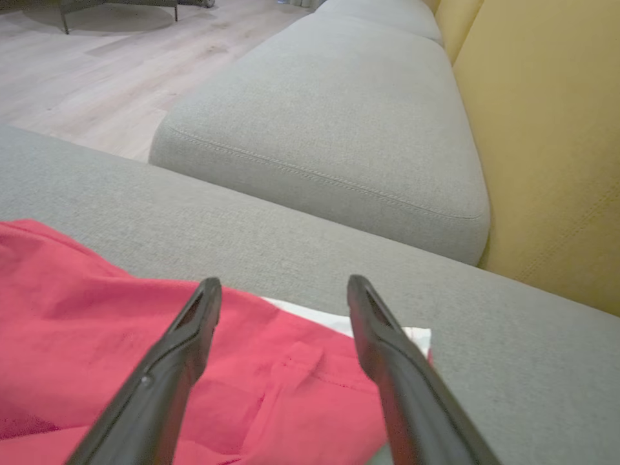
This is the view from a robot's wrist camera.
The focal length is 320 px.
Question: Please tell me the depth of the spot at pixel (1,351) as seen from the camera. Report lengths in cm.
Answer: 14.0

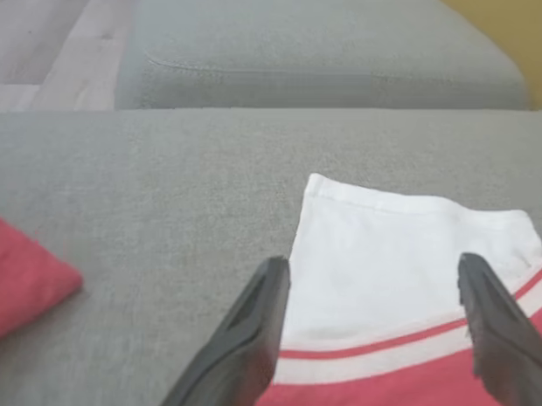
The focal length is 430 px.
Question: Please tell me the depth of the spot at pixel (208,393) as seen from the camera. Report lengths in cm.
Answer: 7.4

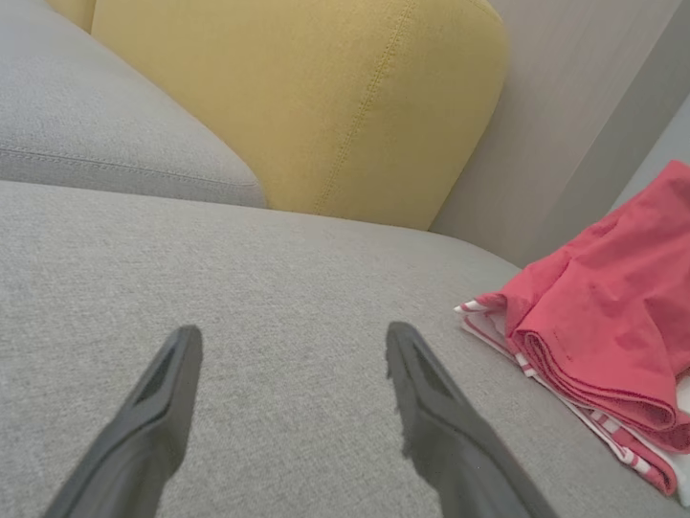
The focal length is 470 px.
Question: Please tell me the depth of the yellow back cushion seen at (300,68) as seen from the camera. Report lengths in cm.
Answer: 66.6

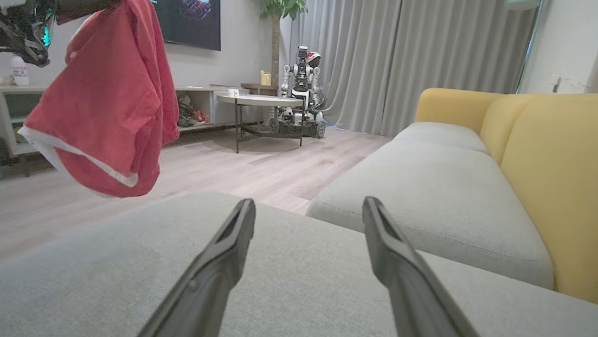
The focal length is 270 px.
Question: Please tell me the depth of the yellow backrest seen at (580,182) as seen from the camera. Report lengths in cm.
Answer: 54.4

